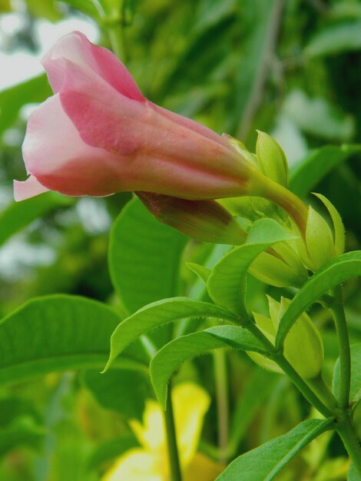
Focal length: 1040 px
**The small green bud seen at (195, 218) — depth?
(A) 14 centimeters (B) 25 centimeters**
(B) 25 centimeters

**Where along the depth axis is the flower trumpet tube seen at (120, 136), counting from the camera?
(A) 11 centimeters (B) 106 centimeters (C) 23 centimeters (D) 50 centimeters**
(C) 23 centimeters

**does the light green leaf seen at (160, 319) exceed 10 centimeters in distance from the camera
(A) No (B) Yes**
(B) Yes

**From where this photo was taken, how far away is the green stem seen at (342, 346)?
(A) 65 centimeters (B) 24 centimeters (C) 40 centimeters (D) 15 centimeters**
(B) 24 centimeters

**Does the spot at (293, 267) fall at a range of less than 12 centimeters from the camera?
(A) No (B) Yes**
(A) No

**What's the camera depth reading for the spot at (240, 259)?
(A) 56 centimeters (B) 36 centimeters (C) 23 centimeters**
(C) 23 centimeters

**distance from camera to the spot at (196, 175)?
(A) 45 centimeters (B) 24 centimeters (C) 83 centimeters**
(B) 24 centimeters

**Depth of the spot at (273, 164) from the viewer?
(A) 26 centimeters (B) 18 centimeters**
(A) 26 centimeters

